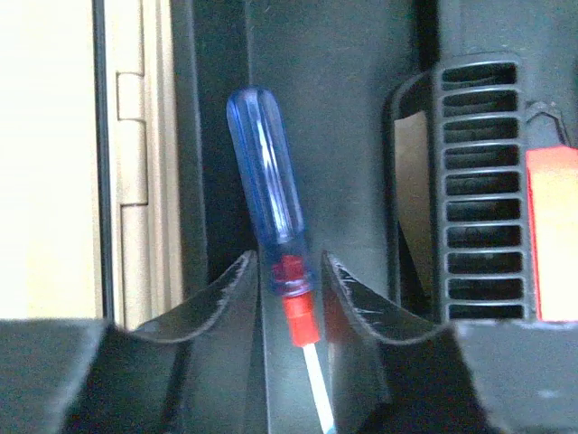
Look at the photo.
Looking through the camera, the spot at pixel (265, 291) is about 16.9 cm away.
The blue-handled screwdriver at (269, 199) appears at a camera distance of 14.1 cm.
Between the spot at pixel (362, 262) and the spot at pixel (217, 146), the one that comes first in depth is the spot at pixel (217, 146).
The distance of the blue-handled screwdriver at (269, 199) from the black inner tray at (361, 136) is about 5.4 cm.
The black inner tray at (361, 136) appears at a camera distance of 16.1 cm.
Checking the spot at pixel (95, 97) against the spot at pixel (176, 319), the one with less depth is the spot at pixel (176, 319).
